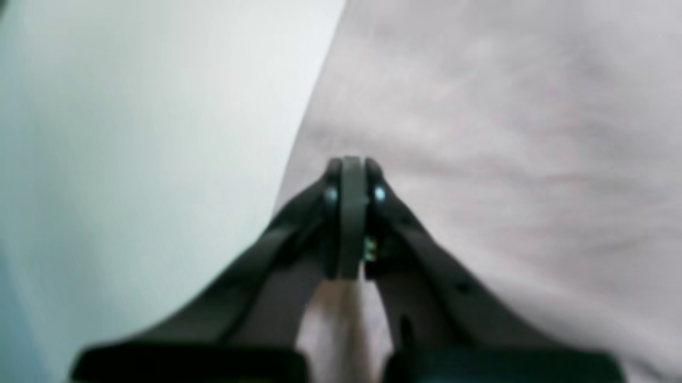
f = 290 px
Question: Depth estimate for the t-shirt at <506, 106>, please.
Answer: 152 mm

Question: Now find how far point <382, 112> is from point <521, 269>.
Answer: 106 mm

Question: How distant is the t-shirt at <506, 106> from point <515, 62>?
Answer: 24 mm

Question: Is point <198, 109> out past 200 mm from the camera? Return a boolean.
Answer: false

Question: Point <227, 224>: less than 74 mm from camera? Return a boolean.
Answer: false

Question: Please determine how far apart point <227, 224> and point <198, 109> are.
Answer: 61 mm

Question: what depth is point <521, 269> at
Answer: 144 mm

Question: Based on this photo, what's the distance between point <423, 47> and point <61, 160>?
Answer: 196 mm

